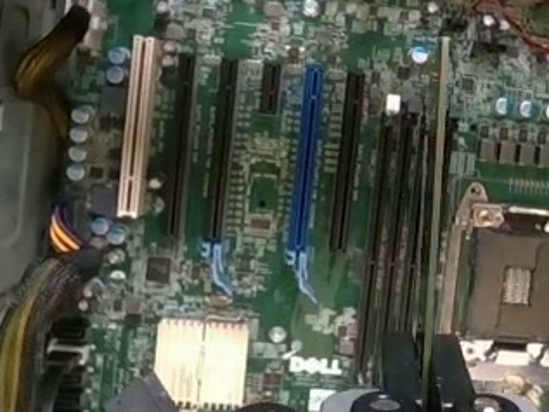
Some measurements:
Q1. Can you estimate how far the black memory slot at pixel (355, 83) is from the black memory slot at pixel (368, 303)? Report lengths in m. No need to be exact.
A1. 0.11 m.

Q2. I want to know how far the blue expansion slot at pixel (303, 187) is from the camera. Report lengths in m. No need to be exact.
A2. 0.34 m.

